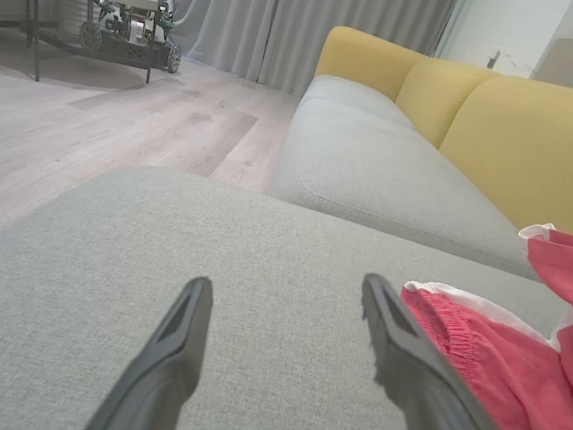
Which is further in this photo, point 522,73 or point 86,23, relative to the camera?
point 86,23

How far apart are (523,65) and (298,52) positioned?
1.795m

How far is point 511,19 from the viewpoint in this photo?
1891 millimetres

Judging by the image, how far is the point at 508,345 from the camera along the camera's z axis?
11.07 inches

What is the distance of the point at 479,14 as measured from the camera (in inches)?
90.99

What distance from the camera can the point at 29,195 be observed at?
0.964 metres

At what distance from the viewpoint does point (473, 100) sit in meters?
1.397

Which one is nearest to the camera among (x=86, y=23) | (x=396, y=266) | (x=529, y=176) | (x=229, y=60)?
(x=396, y=266)

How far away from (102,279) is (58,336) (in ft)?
0.203

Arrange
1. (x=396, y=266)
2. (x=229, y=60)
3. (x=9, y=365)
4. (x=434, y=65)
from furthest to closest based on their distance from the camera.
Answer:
(x=229, y=60)
(x=434, y=65)
(x=396, y=266)
(x=9, y=365)

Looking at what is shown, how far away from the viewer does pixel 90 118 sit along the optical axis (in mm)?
1478

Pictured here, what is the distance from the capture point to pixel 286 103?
2739mm

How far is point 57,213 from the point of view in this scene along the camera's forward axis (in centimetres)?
37.1

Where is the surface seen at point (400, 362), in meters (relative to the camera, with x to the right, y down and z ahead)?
(0.024, 0.031, 0.079)

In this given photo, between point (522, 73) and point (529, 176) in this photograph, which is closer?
point (529, 176)

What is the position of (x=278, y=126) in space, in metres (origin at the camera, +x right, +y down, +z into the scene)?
(-0.047, -0.504, 2.178)

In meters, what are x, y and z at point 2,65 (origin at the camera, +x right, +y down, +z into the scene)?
(-1.280, -0.674, 1.675)

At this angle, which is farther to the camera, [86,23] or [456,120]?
[86,23]

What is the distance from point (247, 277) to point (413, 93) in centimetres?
201.0

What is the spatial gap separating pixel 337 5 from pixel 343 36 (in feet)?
2.375

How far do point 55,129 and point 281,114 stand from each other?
142.7 cm

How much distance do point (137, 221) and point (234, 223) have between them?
4.03 inches

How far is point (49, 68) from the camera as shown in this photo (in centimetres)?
184.3
